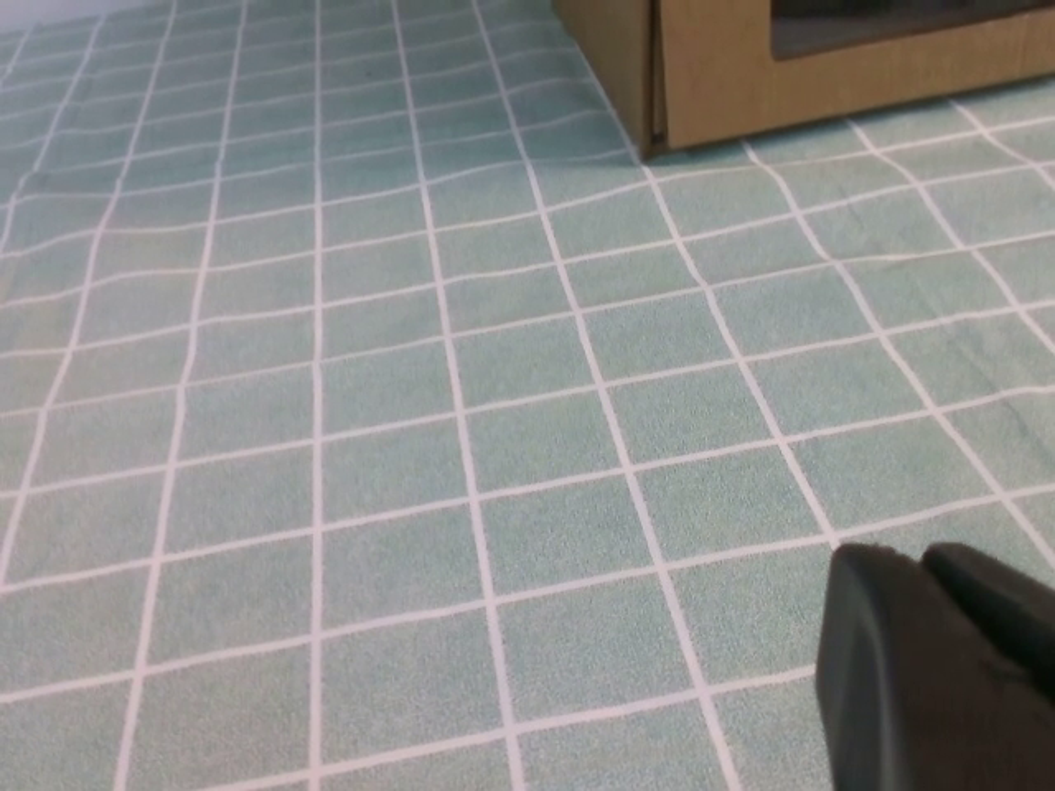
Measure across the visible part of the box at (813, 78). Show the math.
Actual span ≈ 18.7 cm
Opposite edges: (599, 78), (1026, 78)
Span in the image = 1026 - 599 = 427 px
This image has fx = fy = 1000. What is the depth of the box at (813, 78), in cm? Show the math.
Distance = focal length · actual span / span in the image = 1000 · 18.7 / 427 = 43.8 cm
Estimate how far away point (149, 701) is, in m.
0.261
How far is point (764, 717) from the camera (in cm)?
23.7
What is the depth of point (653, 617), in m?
0.262
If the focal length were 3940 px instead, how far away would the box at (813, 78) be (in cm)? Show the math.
Distance = focal length · actual span / span in the image = 3940 · 18.7 / 427 = 172.5 cm
